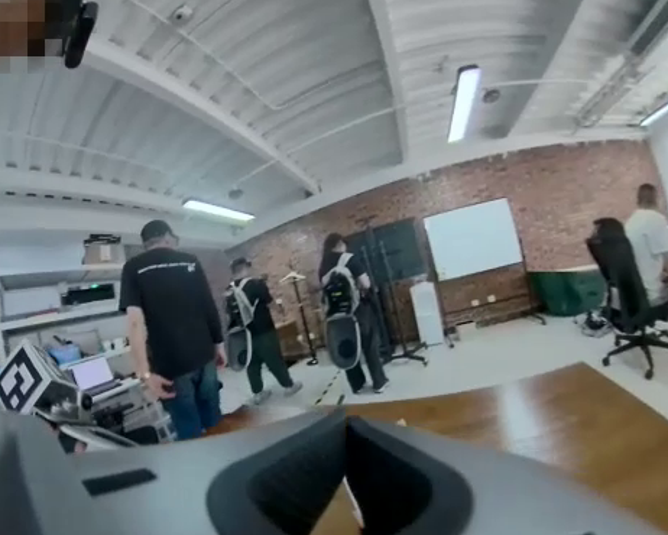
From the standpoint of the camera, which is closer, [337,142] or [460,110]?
[460,110]

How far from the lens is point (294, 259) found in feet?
11.778

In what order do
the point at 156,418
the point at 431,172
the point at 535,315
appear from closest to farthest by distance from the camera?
the point at 156,418
the point at 535,315
the point at 431,172

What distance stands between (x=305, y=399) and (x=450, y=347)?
1.723m

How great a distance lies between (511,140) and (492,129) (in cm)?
31.9

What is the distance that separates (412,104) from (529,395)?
275.1cm

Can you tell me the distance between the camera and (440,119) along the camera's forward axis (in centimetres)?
235.3

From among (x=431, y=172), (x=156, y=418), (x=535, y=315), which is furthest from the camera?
(x=431, y=172)

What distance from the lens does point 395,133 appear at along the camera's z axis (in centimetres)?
259.7

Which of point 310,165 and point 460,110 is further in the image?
point 310,165

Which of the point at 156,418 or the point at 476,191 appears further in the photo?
the point at 476,191

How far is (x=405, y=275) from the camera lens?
232.7 centimetres

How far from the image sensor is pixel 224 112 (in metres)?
1.653

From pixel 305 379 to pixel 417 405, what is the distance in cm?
239.1

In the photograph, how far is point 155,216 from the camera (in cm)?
266.1

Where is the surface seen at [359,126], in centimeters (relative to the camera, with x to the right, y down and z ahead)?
(27.9, -166.2, 236.8)

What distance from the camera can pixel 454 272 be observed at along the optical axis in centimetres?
247.3

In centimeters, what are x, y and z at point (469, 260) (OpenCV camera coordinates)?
(165.7, -11.3, 242.4)

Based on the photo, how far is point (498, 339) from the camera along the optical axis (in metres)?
1.985

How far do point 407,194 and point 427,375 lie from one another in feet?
7.786

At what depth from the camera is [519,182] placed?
2.395 meters

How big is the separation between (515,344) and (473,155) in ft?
8.389

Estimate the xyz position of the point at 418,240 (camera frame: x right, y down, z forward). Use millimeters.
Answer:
(922, -307, 2302)
